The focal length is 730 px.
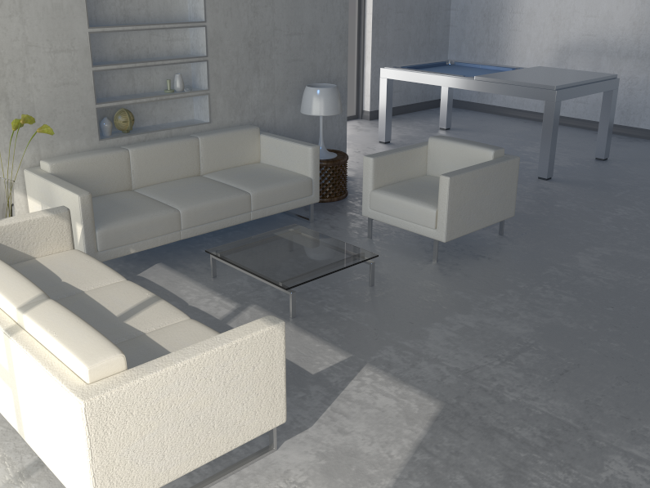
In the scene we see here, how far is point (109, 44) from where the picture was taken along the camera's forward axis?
200 inches

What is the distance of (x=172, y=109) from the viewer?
558 cm

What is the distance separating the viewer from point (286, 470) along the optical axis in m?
2.80

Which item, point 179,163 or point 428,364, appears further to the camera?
point 179,163

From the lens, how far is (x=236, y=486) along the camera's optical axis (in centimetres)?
271

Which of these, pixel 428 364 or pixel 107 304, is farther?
pixel 428 364

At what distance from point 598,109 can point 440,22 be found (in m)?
2.45

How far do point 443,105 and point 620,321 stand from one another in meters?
5.06

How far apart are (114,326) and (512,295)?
234 cm

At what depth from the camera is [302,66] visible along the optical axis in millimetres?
6088

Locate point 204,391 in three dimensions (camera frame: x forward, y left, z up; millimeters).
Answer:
(2496, 412, -506)

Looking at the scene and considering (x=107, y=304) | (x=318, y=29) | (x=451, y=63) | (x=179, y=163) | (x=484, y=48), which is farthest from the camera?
(x=484, y=48)

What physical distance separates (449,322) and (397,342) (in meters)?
0.38

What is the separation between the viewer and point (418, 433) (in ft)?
9.94

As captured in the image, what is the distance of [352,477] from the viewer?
277 centimetres

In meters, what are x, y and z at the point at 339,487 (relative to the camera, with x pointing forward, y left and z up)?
(2.71, -0.05, -0.90)

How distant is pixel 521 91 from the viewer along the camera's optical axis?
658 cm

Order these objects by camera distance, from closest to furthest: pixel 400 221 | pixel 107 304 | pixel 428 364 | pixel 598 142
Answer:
pixel 107 304 < pixel 428 364 < pixel 400 221 < pixel 598 142

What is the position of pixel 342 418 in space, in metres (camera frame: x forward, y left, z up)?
(3.12, -0.08, -0.75)

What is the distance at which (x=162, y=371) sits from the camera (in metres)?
2.35

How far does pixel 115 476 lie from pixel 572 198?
4.82 metres

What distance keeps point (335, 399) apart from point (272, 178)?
234 cm

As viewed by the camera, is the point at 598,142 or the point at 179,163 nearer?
the point at 179,163
